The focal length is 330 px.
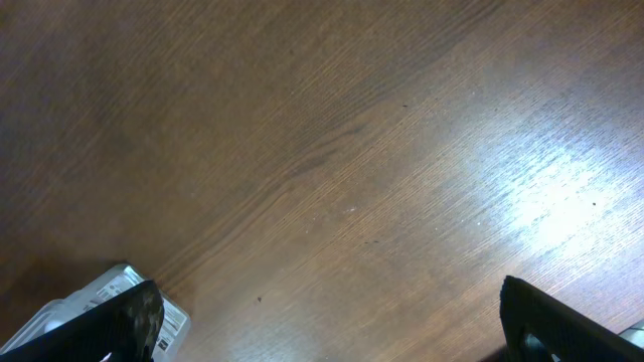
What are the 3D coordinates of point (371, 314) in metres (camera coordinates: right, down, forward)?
(0.062, 0.157, 0.380)

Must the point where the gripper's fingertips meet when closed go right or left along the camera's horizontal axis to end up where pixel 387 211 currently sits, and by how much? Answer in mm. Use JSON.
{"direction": "right", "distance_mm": 74}

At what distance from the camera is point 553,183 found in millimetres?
333

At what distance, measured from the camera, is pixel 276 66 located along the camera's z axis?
0.32 meters

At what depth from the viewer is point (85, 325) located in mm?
67

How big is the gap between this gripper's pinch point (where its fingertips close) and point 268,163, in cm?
25.7

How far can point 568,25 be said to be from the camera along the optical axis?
29.7 centimetres

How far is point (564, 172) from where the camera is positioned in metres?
0.33

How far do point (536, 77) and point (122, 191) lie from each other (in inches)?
17.34

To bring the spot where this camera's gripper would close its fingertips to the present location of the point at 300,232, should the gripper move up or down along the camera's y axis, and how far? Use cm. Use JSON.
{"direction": "down", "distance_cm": 2.3}

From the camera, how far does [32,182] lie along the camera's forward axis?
1.177 feet

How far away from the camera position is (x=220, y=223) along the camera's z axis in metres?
0.36

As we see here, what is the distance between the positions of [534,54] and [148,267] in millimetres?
464

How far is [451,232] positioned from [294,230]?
0.17 metres

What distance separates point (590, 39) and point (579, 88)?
0.144 feet

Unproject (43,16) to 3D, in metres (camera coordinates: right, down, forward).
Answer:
(-0.269, -0.160, 0.316)

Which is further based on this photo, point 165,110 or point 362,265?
point 362,265

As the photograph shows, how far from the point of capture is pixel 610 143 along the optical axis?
0.32 metres

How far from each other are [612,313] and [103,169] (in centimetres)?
58.8

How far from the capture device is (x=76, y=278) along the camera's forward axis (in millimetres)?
386

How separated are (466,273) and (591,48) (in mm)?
250

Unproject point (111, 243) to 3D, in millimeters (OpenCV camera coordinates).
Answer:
(-239, 74, 373)

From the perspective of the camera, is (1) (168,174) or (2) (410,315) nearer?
(1) (168,174)

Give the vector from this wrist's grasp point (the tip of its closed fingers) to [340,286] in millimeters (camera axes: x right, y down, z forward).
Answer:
(25, 87, 278)

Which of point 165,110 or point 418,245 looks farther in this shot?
point 418,245
